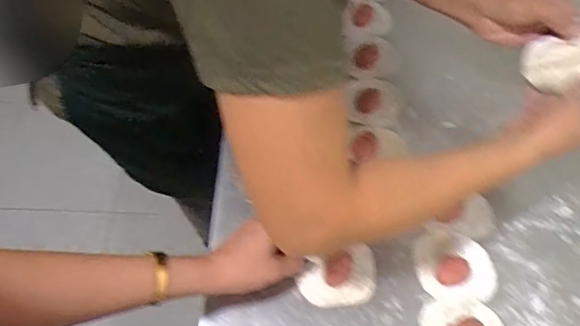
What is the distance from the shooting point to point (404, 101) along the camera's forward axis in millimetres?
686

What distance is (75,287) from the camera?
0.382m

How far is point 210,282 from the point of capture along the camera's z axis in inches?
17.90

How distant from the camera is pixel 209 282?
0.454 metres

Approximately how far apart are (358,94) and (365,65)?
0.053 metres

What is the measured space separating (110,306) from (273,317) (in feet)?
0.591

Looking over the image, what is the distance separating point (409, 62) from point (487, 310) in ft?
1.183

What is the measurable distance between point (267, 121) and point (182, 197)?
1.977 ft

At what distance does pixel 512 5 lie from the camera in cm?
54.3

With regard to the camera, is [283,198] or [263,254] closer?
[283,198]

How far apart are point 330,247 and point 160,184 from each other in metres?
0.535

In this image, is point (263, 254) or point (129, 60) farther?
point (129, 60)

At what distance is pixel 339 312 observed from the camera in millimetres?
527

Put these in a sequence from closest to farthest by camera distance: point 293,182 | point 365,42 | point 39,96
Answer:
point 293,182 < point 39,96 < point 365,42

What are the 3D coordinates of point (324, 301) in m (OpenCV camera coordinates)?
(0.038, 0.152, 0.534)

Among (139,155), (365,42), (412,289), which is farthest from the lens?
(139,155)

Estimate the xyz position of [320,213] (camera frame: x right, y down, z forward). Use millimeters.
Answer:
(24, 40, 381)

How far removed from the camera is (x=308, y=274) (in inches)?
21.34

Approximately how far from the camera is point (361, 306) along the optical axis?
0.528 m

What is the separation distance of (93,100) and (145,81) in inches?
3.34

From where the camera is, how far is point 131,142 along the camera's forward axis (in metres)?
0.736

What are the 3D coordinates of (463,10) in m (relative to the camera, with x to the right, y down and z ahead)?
(0.206, -0.181, 0.569)

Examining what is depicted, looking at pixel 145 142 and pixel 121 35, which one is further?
pixel 145 142
